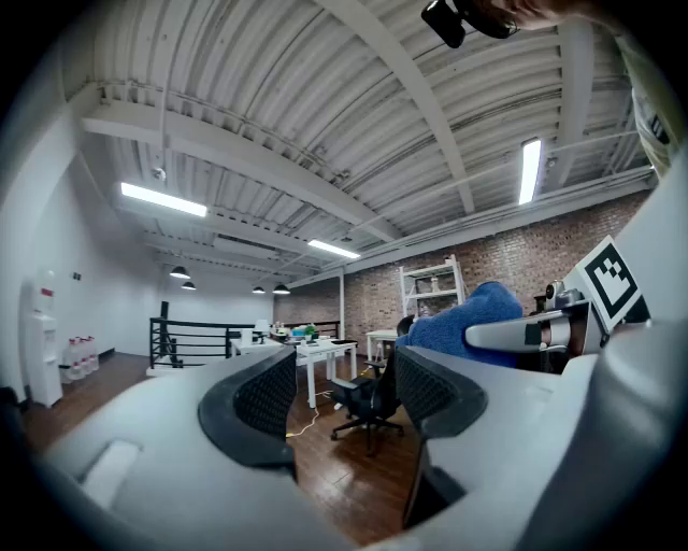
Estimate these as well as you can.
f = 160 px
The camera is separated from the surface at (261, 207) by 8.0 ft.
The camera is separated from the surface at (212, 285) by 12.6 ft.
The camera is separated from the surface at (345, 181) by 6.9 ft.
